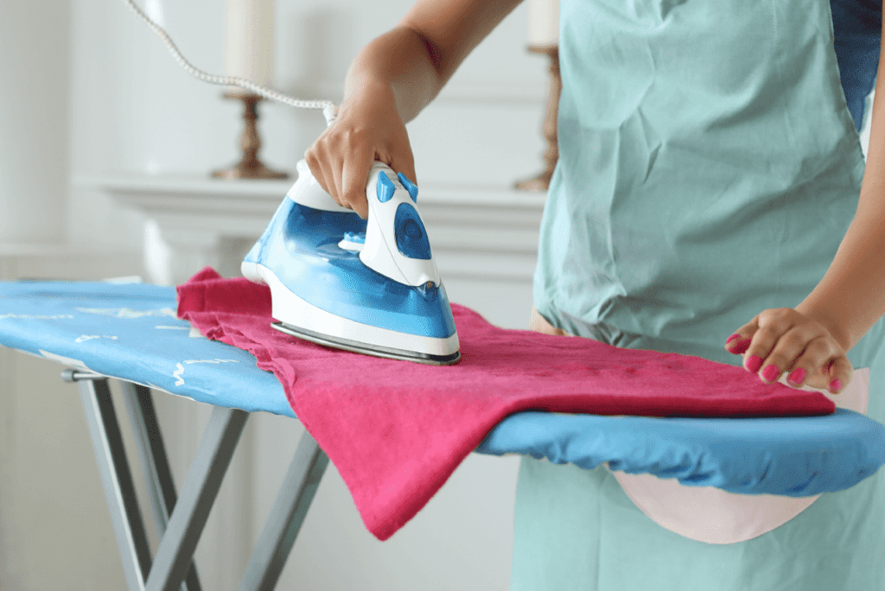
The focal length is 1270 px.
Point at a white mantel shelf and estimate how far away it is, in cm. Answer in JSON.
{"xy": [251, 206], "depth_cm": 232.1}
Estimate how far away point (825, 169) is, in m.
1.256
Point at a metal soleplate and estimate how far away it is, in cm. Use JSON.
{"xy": [368, 346], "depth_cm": 124.5}
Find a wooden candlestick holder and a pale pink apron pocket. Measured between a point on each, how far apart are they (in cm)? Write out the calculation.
Wooden candlestick holder: at (549, 121), depth ≈ 210.6 cm
Pale pink apron pocket: at (723, 505), depth ≈ 116.9 cm
Difference in the image plane ≈ 48.8 cm
Depth difference = 210.6 - 116.9 = 93.7 cm
Distance = √(difference in the image plane² + depth difference²) = √(48.8² + 93.7²) = 105.6 cm
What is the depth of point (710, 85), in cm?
127.7
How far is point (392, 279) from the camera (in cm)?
126.3
